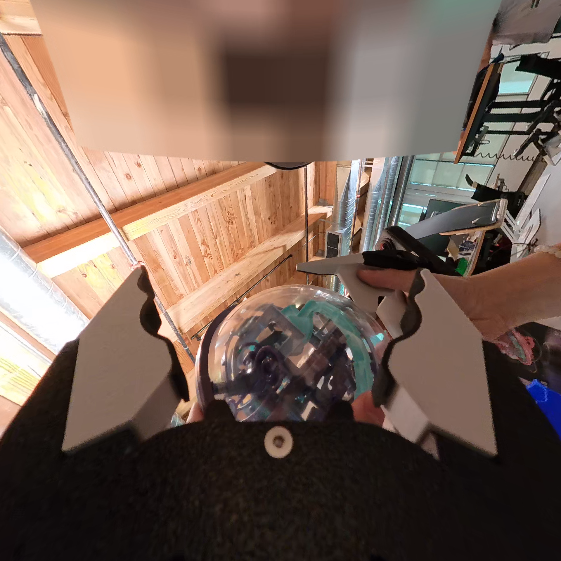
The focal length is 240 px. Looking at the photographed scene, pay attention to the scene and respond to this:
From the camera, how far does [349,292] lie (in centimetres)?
21.8

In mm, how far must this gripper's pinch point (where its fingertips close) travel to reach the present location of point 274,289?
47

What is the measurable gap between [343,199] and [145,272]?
4255 millimetres

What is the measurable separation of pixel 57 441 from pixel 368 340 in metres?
0.158

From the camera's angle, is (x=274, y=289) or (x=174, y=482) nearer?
(x=174, y=482)

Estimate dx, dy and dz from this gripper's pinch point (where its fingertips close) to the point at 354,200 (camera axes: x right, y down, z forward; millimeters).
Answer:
(1292, -1385, 3954)

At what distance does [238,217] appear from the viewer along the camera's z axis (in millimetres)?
3291

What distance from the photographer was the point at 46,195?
1.749 m

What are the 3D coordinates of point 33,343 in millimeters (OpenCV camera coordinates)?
(-1638, 418, 1562)

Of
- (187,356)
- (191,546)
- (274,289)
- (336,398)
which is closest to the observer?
(191,546)

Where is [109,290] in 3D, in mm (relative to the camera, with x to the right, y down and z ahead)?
(-1683, 96, 2316)

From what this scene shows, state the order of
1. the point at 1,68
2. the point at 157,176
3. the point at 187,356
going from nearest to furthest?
the point at 1,68 → the point at 157,176 → the point at 187,356

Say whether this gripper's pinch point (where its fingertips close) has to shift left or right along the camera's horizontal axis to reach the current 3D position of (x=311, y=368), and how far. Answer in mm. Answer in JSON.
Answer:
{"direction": "right", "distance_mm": 19}

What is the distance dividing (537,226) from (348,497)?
1.463 m

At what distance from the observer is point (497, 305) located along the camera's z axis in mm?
201

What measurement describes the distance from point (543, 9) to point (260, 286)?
14.359 feet

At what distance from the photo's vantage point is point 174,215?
2183 mm

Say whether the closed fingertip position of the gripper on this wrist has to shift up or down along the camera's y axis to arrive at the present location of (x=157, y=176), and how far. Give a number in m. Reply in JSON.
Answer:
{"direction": "up", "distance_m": 1.005}

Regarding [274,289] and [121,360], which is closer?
[121,360]

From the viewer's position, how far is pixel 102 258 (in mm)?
2172

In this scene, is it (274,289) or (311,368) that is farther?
(274,289)

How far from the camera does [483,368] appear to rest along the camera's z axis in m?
0.070

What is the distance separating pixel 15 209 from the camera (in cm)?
165.7

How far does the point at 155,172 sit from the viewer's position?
2.270m

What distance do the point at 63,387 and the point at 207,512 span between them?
0.053 metres

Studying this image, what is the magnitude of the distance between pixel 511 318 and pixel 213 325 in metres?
0.249

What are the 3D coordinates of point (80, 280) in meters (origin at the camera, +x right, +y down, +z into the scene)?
(-1.788, 0.004, 2.101)
